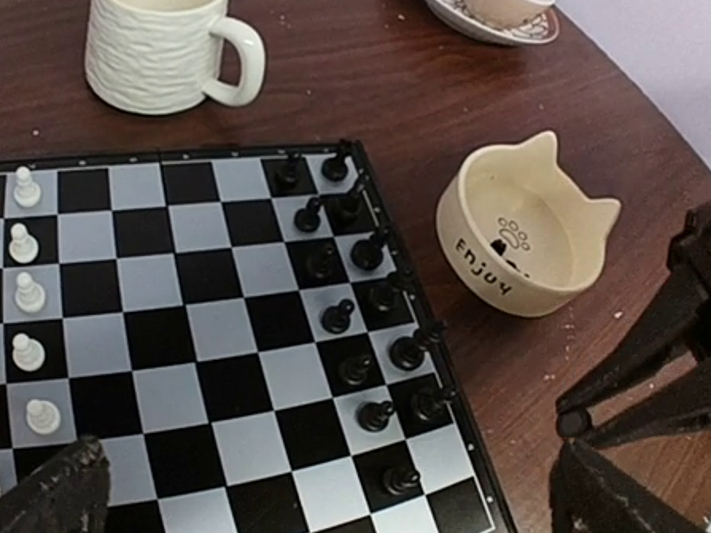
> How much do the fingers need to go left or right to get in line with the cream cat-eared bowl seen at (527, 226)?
Right: 149 mm
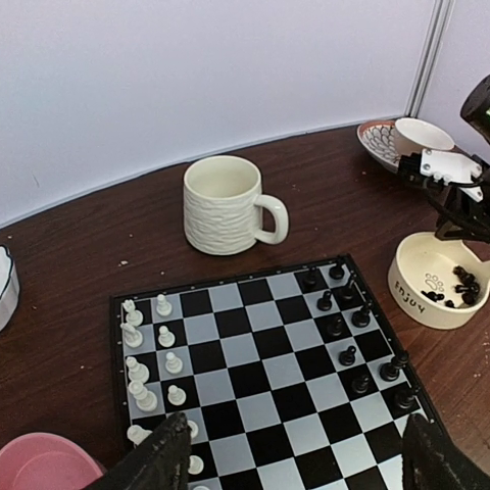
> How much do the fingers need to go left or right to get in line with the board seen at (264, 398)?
Left: 28 mm
